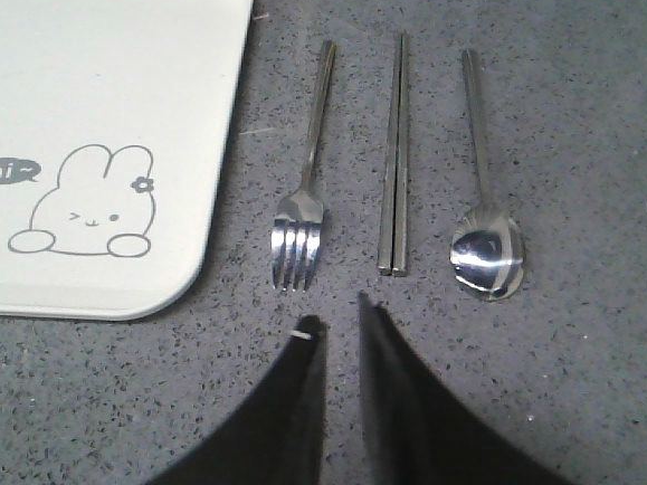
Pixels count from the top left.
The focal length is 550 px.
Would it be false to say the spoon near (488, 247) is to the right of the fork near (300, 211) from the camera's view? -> No.
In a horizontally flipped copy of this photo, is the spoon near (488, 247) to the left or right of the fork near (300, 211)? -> Left.
